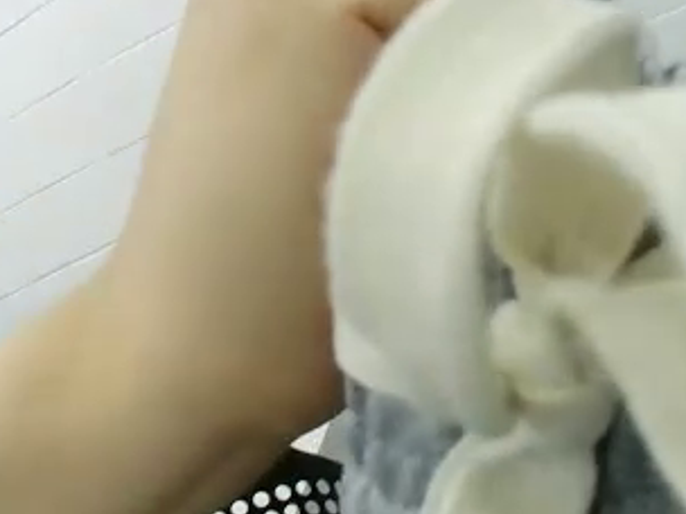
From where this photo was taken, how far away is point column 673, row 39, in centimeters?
About 144.4 cm

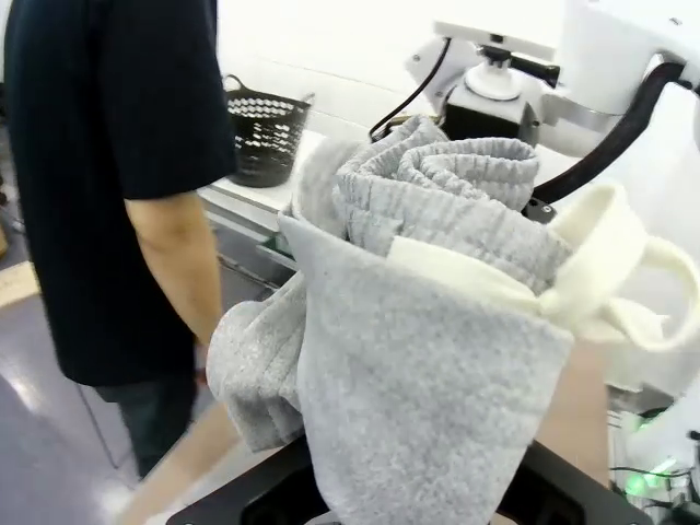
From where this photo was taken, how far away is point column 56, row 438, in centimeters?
About 105.9 cm

